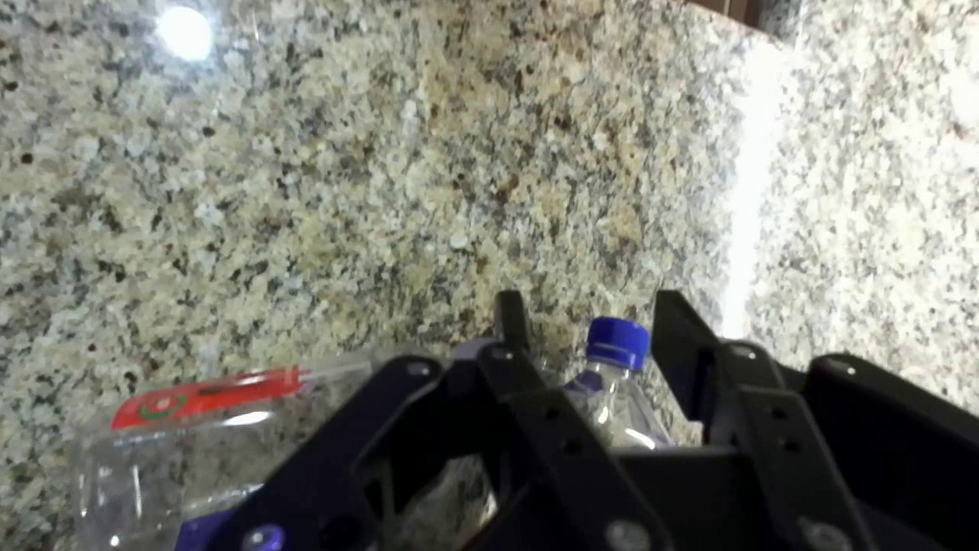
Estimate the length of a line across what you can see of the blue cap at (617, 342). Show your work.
Real size ≈ 2.2 cm
Edge pixels: (613, 364), (623, 319)
Apparent size = √((623 - 613)² + (364 - 319)²) = 46 px
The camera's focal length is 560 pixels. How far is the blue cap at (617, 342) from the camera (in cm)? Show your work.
Depth = focal length · real size / apparent size = 560 · 2.2 / 46 = 26.8 cm
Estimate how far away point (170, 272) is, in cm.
26.1
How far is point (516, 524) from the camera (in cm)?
8.2
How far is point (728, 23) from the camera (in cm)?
36.8
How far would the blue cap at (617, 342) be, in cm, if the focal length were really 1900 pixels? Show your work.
Depth = focal length · real size / apparent size = 1900 · 2.2 / 46 = 90.9 cm
